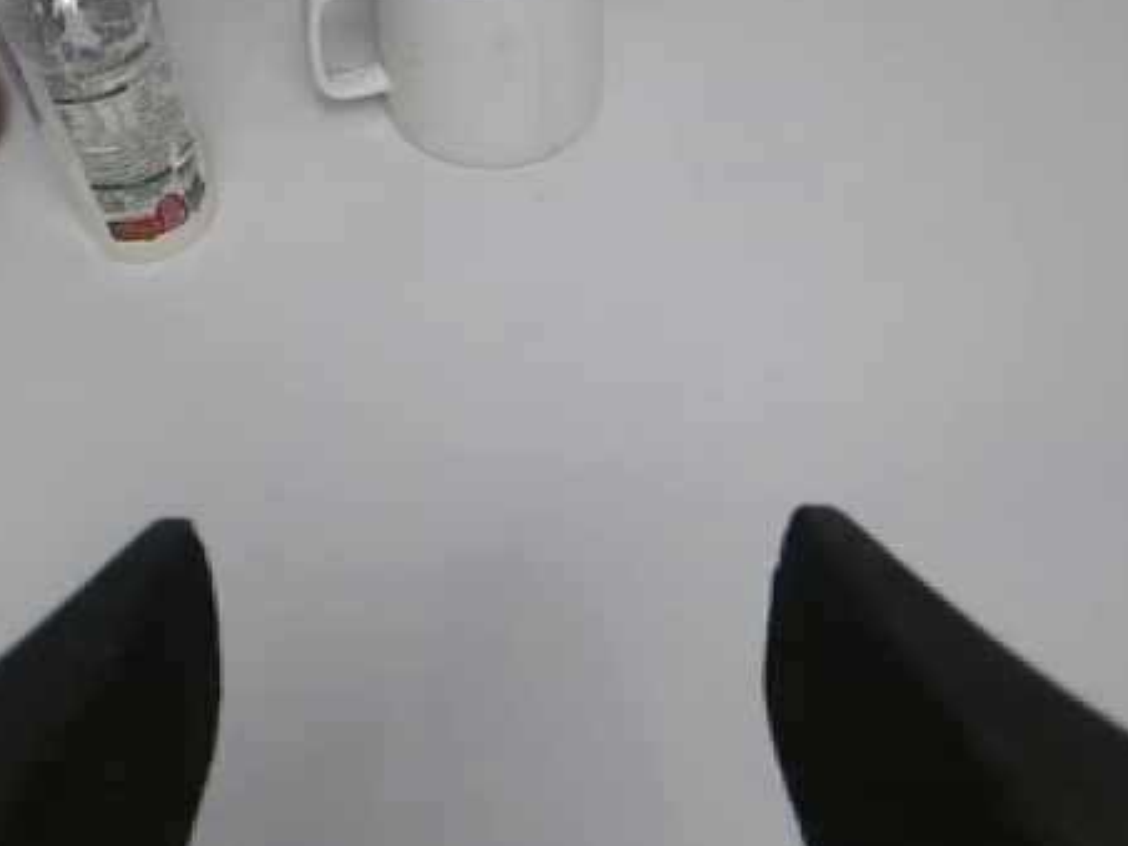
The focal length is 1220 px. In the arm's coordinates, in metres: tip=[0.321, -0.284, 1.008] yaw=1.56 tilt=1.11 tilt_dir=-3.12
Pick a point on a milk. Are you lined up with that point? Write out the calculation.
Milk: at (108, 66)
Going straight down, the gripper lands: below the picture
Offset right in the picture ≈ -0.129 m
Offset up in the picture ≈ 0.266 m
Picture right, in the arm's axes = (cos(yaw), sin(yaw)) = (cos(1.56), sin(1.56)) = (0.011, 1.000)
Picture up, in the arm's axes = (-sin(yaw), cos(yaw)) = (-1.000, 0.011)
Move = offset right × picture right + offset up × picture up = -0.129 × (0.011, 1.000) + 0.266 × (-1.000, 0.011) = (-0.267, -0.126) m
Goal = tip + move = (0.321, -0.284) + (-0.267, -0.126) = (0.054, -0.410) m
Distance to move = √((-0.267)² + (-0.126)²) = 0.295 m
Lined up (within 0.02 m)? 0.295 ≥ 0.02, so no
